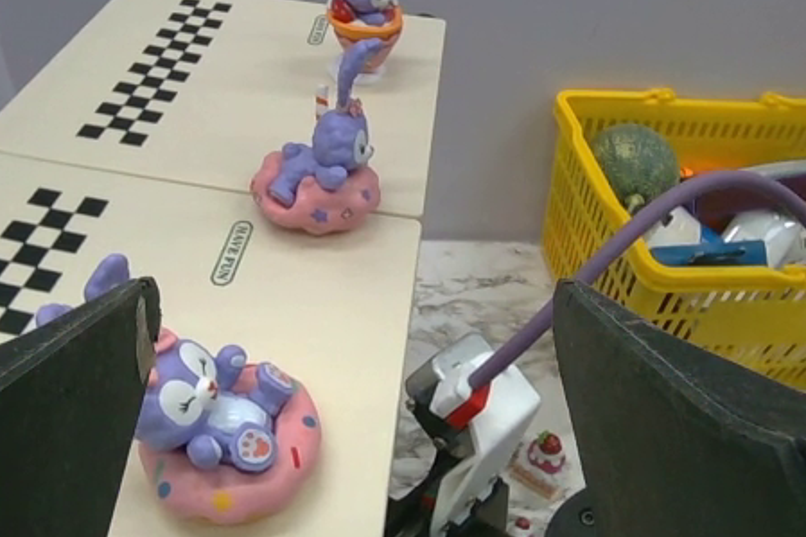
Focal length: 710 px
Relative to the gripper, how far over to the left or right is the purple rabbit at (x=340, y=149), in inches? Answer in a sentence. The left/right displacement of the purple rabbit at (x=340, y=149) relative to the tool tip is 0.5 inches to the left.
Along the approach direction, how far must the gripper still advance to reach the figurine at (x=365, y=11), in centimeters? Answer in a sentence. Looking down the gripper's axis, the fingertips are behind the figurine at (x=365, y=11) by 29.3 centimeters.
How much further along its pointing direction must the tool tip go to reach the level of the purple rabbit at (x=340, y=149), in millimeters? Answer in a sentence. The forward offset of the purple rabbit at (x=340, y=149) from the gripper's fingertips along the gripper's axis is 150 millimeters.
